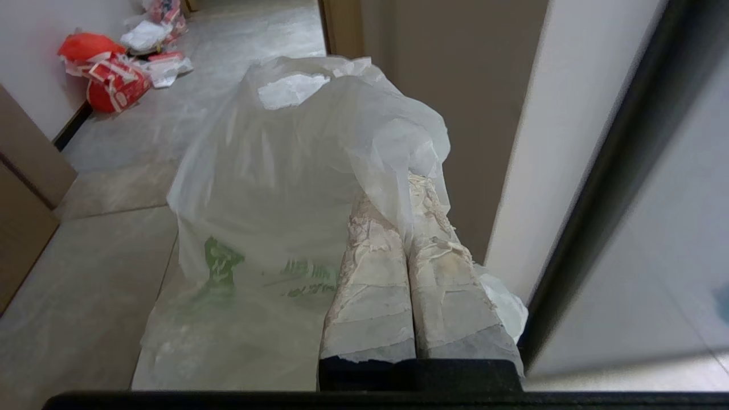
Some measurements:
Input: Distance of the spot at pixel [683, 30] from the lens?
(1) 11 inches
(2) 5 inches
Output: (1)
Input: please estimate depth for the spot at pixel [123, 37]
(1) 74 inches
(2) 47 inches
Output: (1)
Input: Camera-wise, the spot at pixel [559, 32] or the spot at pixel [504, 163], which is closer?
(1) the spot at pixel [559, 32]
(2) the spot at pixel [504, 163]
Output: (1)
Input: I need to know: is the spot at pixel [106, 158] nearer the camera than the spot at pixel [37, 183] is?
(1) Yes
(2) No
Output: (2)
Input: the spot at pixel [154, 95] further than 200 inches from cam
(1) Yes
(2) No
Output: (2)
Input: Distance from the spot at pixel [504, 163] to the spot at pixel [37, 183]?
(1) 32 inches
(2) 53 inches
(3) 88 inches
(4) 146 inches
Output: (2)
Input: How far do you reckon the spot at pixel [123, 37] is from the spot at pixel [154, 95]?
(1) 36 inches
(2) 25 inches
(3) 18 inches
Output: (3)
